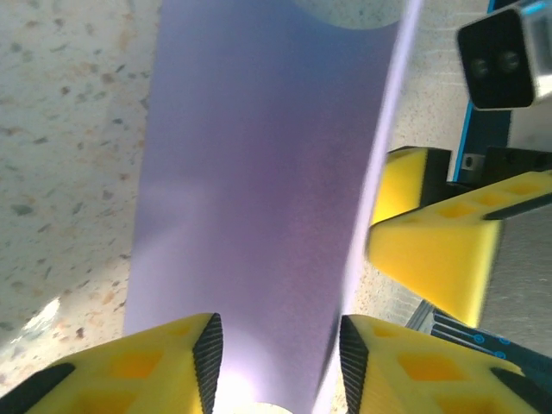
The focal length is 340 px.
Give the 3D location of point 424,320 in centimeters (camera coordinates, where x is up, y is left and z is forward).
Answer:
(-21.0, -27.4, 61.4)

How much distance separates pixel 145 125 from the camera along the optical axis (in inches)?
4.08

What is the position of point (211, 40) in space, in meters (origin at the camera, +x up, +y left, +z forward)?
(0.057, 0.022, 0.114)

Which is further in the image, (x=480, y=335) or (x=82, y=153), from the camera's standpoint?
(x=480, y=335)

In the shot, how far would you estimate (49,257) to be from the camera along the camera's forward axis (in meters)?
0.09

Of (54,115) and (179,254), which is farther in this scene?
(179,254)

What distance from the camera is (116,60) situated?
3.64 inches

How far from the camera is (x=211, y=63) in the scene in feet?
0.38

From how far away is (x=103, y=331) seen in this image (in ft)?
0.35

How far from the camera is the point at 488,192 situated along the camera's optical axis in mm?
115

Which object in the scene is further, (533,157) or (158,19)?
(533,157)

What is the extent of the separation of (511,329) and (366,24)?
178 millimetres

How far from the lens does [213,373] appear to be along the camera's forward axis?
8.5 cm

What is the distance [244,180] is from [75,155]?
56 millimetres

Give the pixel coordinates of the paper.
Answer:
[259, 172]

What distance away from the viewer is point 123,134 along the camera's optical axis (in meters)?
0.10

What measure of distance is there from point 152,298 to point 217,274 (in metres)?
0.02
